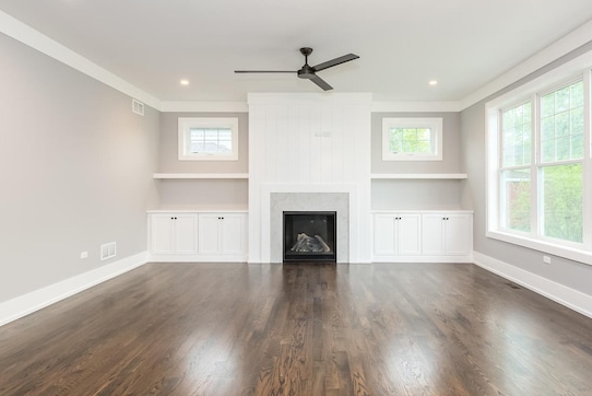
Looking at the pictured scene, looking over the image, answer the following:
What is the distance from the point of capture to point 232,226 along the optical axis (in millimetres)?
5626

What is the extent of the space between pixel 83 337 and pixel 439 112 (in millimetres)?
5973

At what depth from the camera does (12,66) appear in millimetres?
3161

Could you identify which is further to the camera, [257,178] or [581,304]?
[257,178]

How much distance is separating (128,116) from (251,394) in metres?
4.52

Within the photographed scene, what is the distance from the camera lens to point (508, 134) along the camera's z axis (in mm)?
4551

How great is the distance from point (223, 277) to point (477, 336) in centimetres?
320

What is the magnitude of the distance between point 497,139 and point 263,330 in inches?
173

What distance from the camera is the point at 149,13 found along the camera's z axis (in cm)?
300

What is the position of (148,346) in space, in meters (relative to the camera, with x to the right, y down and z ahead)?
(-1.12, 1.12, 2.53)

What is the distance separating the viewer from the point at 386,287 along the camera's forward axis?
399 centimetres

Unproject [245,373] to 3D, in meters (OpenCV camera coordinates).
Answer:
(-0.32, 1.12, 2.10)

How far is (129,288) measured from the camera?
4.13m

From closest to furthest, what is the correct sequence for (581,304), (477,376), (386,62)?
(477,376), (581,304), (386,62)

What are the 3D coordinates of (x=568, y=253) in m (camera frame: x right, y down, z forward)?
(2.82, 0.57, 3.21)

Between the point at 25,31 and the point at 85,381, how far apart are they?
10.7 ft

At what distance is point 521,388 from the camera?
187cm

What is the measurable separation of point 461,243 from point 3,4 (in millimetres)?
6361

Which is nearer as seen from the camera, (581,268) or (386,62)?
(581,268)

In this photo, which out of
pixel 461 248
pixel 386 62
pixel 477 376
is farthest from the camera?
pixel 461 248

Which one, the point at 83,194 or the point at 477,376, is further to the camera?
the point at 83,194

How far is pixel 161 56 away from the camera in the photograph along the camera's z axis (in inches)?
155

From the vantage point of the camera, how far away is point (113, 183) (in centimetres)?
465
